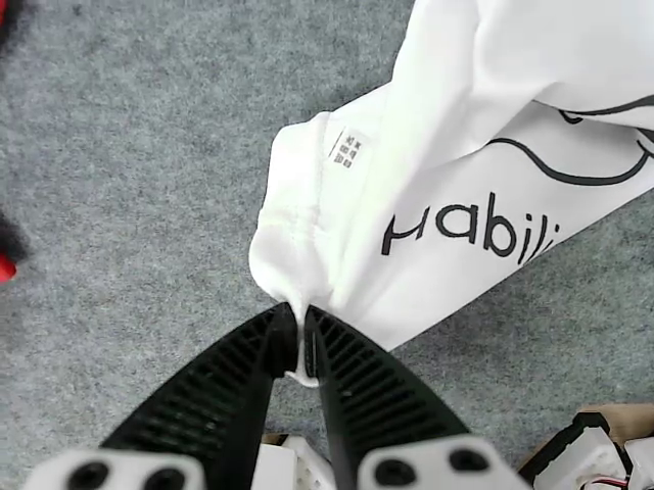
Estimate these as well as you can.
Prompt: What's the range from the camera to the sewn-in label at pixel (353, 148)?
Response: 17.8 centimeters.

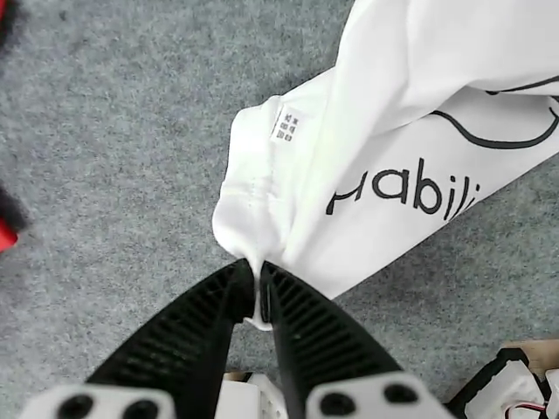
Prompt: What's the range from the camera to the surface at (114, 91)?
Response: 20.8 centimeters.

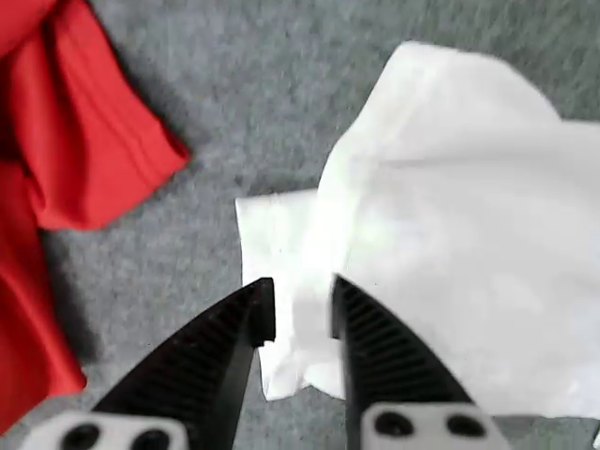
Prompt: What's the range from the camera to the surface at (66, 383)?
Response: 19.8 centimeters.

